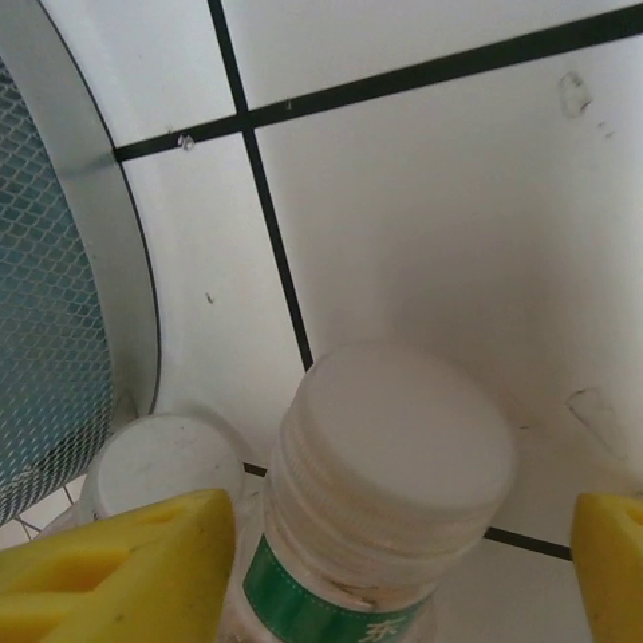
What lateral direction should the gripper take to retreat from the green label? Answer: right
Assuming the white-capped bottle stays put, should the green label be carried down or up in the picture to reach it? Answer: up
